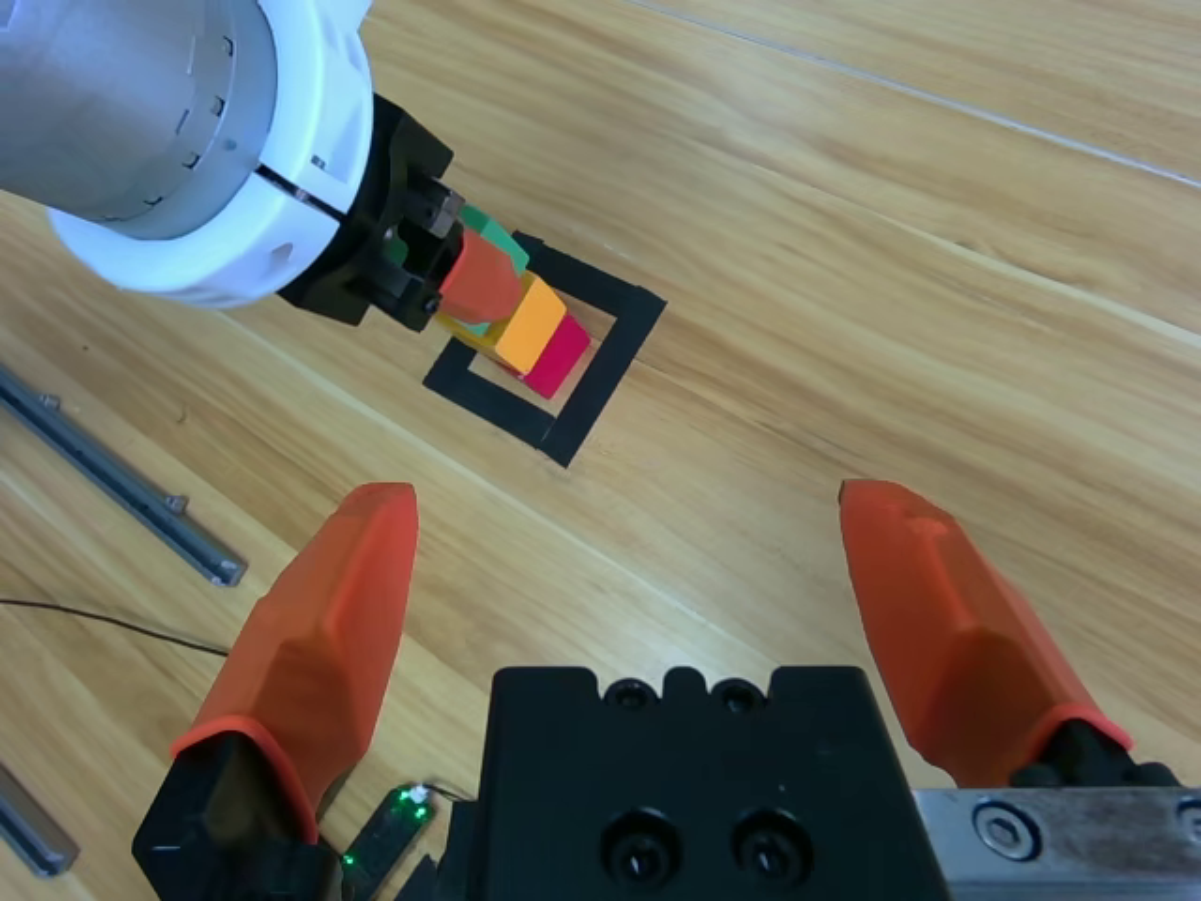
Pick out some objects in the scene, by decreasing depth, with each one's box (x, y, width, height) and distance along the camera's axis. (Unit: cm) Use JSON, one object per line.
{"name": "black square frame", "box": [424, 233, 242, 234], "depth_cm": 39.0}
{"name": "red block", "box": [522, 315, 67, 85], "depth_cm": 37.1}
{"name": "orange block", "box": [484, 272, 83, 103], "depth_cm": 33.1}
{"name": "green block", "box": [460, 205, 69, 71], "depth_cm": 27.7}
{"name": "red block", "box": [439, 229, 86, 96], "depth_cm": 26.7}

